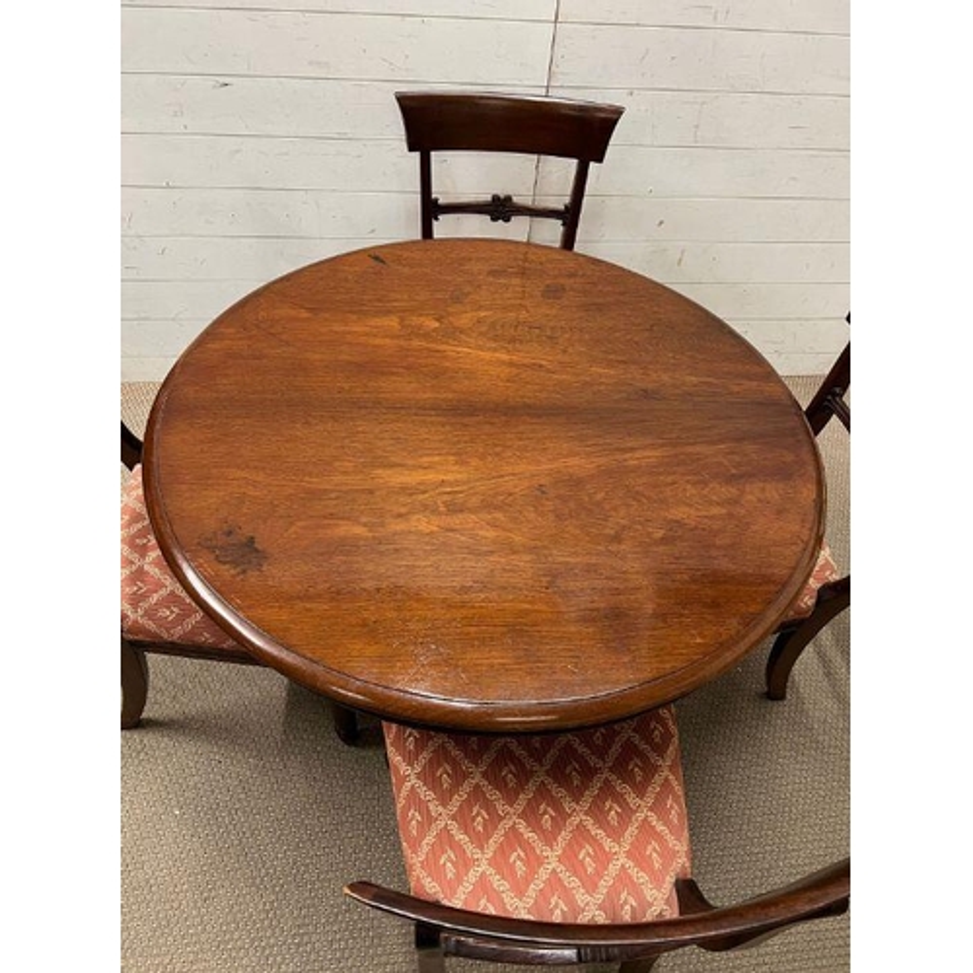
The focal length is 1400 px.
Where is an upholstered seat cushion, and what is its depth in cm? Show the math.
Location: (543, 820)
Opposite edges: (396, 808), (687, 831)
Apparent size = sqrt((687 - 396)^2 + (831 - 808)^2) = 292 px
Actual size ≈ 45.3 cm
Depth = focal length * actual size / apparent size = 1400 * 45.3 / 292 = 217.2 cm
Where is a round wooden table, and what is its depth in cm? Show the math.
Location: (483, 485)
Opposite edges: (150, 450), (822, 520)
Apparent size = sqrt((822 - 150)^2 + (520 - 450)^2) = 676 px
Actual size ≈ 106.0 cm
Depth = focal length * actual size / apparent size = 1400 * 106.0 / 676 = 219.5 cm
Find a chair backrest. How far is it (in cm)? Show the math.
Location: (506, 137)
Opposite edges: (405, 139), (606, 150)
Apparent size = sqrt((606 - 405)^2 + (150 - 139)^2) = 201 px
Actual size ≈ 39.8 cm
Depth = focal length * actual size / apparent size = 1400 * 39.8 / 201 = 277.2 cm
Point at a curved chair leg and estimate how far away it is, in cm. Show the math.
Location: (798, 645)
Opposite edges: (767, 695), (835, 598)
Apparent size = sqrt((835 - 767)^2 + (695 - 598)^2) = 118 px
Actual size ≈ 23.9 cm
Depth = focal length * actual size / apparent size = 1400 * 23.9 / 118 = 283.6 cm
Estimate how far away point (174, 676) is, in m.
2.93
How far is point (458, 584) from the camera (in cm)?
208.3
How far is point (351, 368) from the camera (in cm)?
235.1
